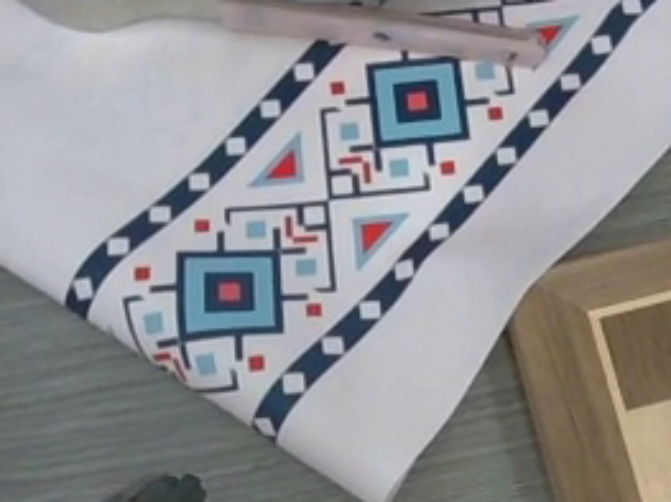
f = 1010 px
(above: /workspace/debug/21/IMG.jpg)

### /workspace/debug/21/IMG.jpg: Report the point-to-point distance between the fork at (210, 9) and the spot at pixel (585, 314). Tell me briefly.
My estimate is 17.6 cm.

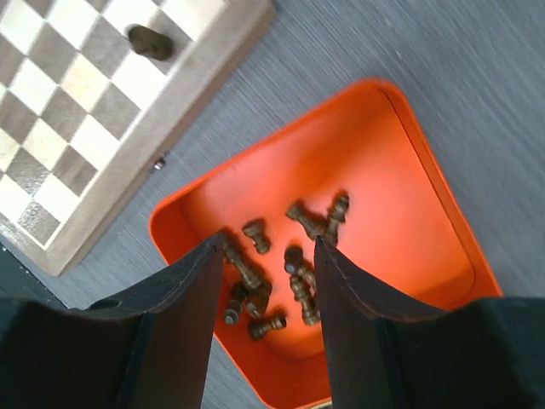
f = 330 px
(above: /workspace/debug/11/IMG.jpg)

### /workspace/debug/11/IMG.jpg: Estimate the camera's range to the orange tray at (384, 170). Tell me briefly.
Close to 24.4 cm.

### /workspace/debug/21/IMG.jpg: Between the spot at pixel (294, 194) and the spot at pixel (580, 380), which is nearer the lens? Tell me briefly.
The spot at pixel (580, 380).

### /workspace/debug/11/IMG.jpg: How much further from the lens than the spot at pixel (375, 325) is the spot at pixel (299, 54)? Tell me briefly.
by 17.3 cm

